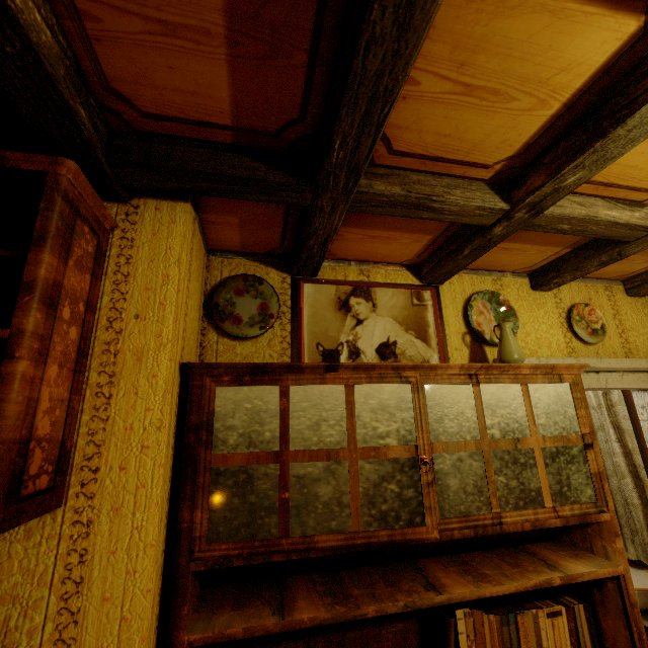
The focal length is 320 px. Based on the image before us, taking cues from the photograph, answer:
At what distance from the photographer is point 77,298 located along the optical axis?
0.99m

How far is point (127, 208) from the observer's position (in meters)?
1.24

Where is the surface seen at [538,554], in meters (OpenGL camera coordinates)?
(0.99, -1.06, -1.50)

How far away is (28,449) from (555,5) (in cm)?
167

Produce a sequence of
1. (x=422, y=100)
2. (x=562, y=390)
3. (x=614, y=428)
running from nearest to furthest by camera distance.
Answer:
1. (x=422, y=100)
2. (x=562, y=390)
3. (x=614, y=428)

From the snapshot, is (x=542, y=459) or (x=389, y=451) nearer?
(x=389, y=451)

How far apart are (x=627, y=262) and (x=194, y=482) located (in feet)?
9.39

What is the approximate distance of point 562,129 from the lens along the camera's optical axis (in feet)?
3.69

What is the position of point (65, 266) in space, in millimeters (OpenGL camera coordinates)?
(-735, 162, -920)

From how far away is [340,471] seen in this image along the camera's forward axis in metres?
1.20

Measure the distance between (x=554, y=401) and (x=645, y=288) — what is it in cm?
160

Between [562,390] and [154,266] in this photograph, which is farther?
[562,390]

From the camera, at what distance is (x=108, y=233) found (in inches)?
46.6

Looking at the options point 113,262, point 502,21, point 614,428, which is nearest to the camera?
point 502,21

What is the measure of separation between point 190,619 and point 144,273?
120cm

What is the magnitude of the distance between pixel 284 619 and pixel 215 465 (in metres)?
0.55

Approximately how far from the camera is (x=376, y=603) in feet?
3.75

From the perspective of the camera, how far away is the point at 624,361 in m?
2.16

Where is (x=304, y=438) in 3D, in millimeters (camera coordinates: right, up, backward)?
(-74, -429, -1210)

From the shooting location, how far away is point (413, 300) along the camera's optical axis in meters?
2.03

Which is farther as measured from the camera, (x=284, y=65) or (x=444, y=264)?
(x=444, y=264)

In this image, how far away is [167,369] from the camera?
1105mm

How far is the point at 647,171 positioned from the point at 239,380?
186 cm
